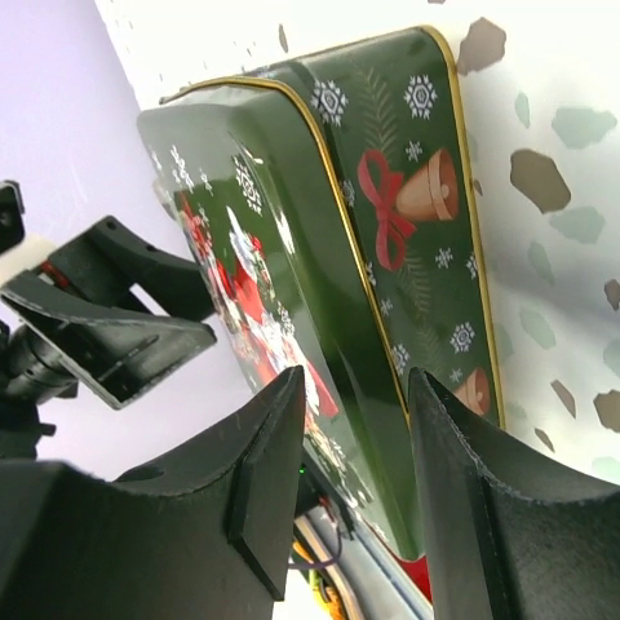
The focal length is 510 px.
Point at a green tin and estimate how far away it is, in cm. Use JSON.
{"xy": [314, 173], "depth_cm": 12.5}
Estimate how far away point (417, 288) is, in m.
0.154
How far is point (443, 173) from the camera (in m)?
0.148
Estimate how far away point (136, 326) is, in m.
0.301
